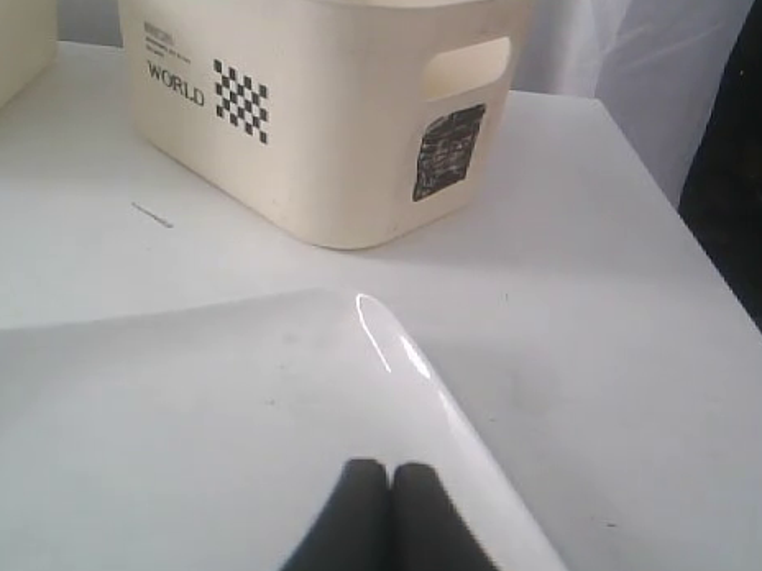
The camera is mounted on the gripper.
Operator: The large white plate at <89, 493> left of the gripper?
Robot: Yes.
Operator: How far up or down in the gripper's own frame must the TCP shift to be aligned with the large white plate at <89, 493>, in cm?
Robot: 10.7 cm down.
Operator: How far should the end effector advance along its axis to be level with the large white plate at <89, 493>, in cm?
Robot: Approx. 16.7 cm.
